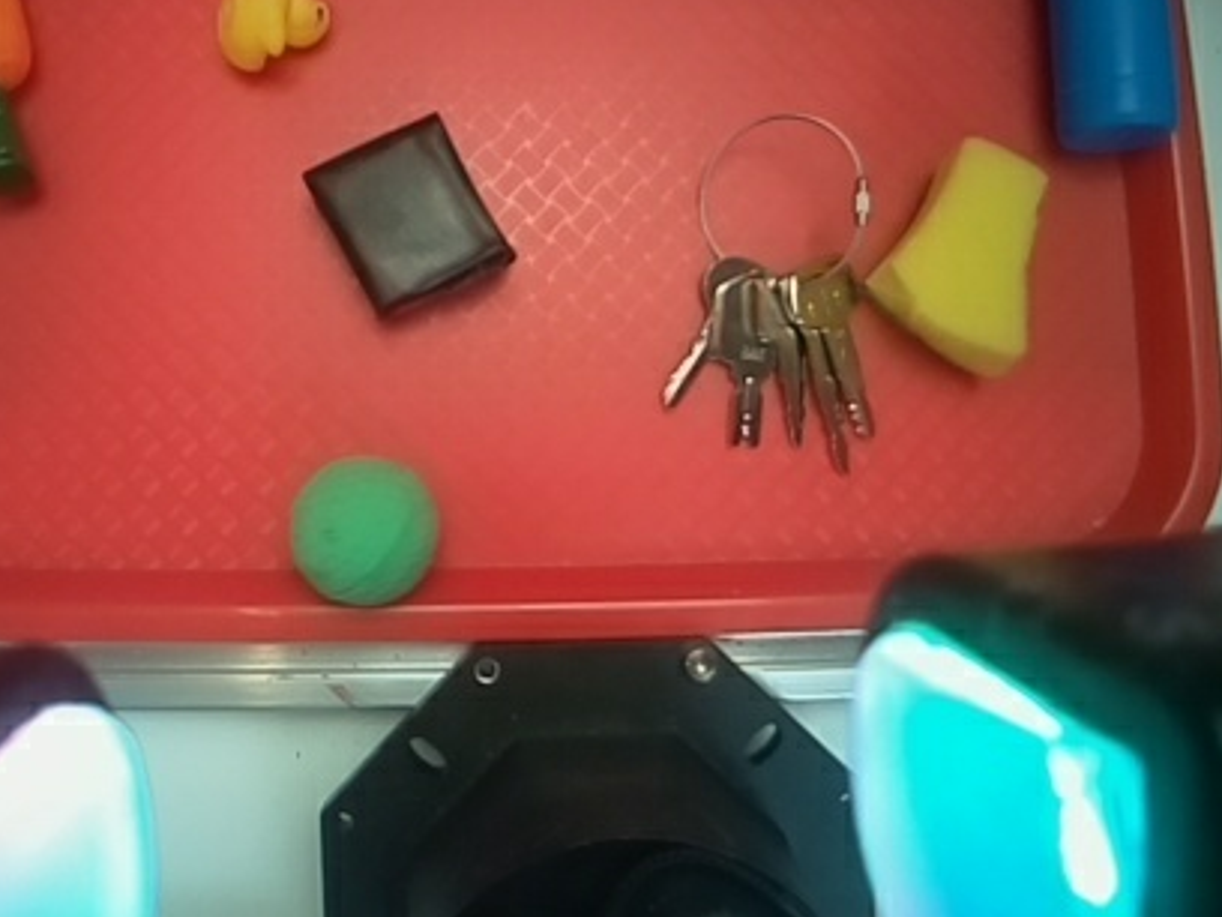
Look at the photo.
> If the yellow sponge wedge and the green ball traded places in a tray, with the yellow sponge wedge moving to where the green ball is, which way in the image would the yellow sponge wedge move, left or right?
Left
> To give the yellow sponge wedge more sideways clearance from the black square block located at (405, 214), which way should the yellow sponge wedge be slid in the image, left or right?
Right
